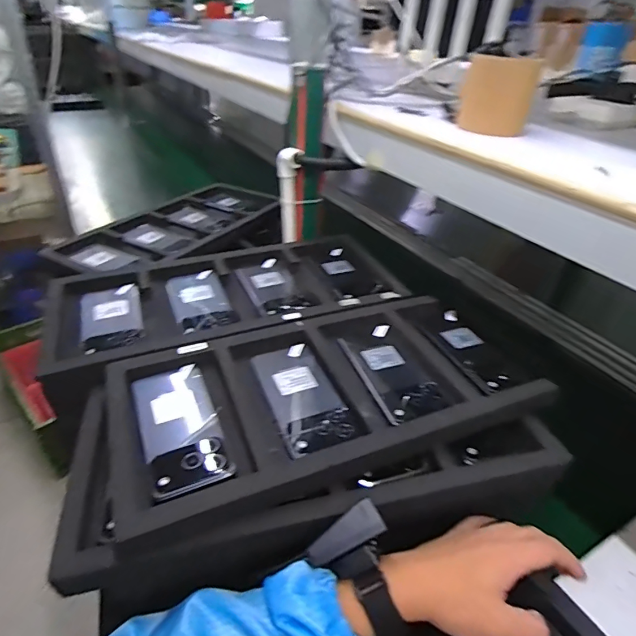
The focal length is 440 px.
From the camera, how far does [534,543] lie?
0.374 metres

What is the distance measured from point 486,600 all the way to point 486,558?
1.19 inches

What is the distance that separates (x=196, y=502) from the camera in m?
0.373

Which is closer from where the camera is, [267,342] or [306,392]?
[306,392]

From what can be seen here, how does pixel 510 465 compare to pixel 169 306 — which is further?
pixel 169 306

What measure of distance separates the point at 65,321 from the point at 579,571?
629mm

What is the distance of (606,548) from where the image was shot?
0.509 m

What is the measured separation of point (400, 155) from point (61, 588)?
57.5 cm

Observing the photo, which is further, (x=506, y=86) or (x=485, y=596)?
(x=506, y=86)

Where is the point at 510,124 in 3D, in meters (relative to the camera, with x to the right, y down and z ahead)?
(0.231, -0.232, 0.530)

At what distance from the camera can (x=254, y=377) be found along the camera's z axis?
0.502 metres

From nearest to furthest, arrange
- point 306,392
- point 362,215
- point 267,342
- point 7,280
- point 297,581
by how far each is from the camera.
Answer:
point 297,581 < point 306,392 < point 267,342 < point 362,215 < point 7,280

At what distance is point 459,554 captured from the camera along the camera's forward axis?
1.214 ft

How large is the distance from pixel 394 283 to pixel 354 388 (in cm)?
22.1

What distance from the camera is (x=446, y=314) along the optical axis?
2.018ft

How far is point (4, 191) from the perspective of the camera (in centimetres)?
201.0

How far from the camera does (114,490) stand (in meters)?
0.380

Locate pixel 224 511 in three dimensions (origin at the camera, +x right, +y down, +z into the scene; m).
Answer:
(-0.079, 0.165, 0.376)

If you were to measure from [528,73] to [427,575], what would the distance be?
1.738 feet

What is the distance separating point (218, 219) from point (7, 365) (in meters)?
1.552

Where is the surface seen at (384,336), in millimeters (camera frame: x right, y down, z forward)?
(86, 24, 569)

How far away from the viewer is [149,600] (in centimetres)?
38.6

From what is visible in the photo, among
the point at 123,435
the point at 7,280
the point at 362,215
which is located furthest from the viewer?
the point at 7,280
